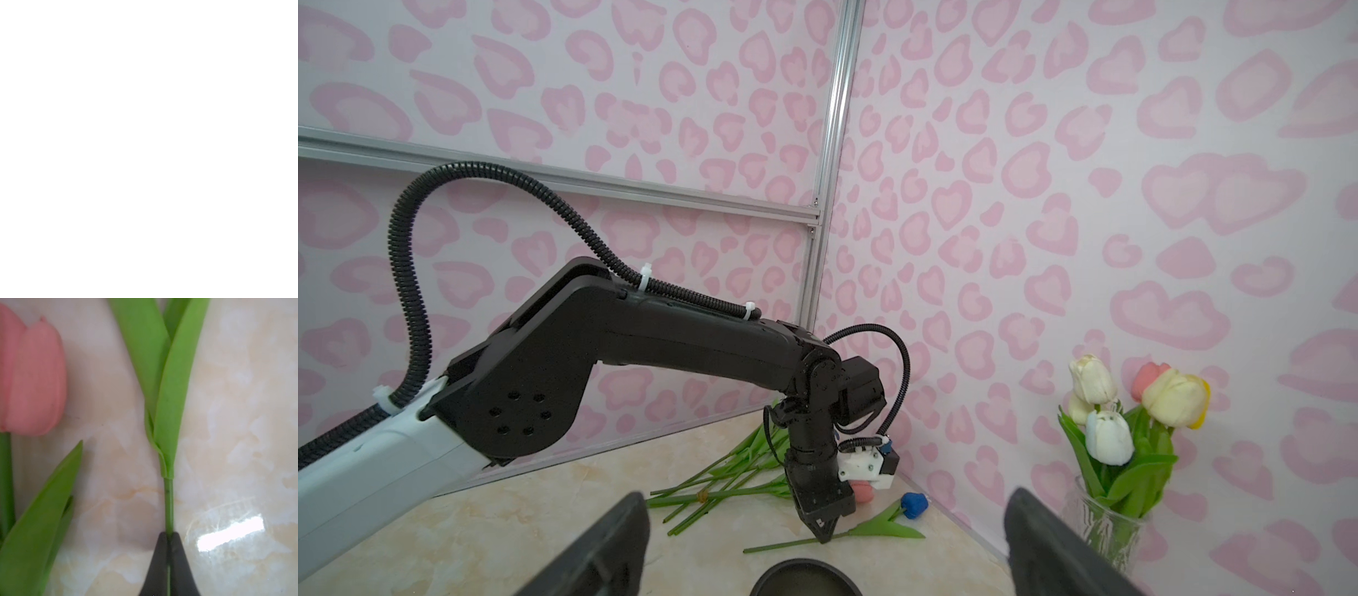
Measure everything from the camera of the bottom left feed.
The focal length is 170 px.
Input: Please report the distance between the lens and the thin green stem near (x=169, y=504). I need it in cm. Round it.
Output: 9 centimeters.
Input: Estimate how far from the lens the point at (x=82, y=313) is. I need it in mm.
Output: 75 millimeters.
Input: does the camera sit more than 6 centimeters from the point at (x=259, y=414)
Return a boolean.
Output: True
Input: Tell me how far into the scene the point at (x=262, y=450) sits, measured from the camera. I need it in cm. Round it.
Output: 8 centimeters.
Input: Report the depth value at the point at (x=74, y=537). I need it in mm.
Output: 95 millimeters.
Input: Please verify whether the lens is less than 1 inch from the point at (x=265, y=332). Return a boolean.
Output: False
